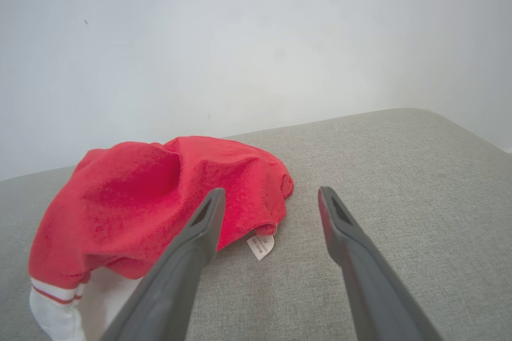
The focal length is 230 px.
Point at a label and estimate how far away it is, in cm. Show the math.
Position in the image: (261, 243)
Opposite edges: (252, 250), (273, 237)
Apparent size = sqrt((273 - 252)^2 + (250 - 237)^2) = 25 px
Real size: about 2.3 cm
Depth = focal length * real size / apparent size = 230 * 2.3 / 25 = 21.2 cm
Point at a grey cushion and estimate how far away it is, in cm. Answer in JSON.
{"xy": [472, 225], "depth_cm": 21.2}
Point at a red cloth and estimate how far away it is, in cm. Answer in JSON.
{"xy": [122, 207], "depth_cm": 18.2}
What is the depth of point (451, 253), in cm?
19.4
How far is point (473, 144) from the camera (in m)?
0.327
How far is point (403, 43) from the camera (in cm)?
51.7
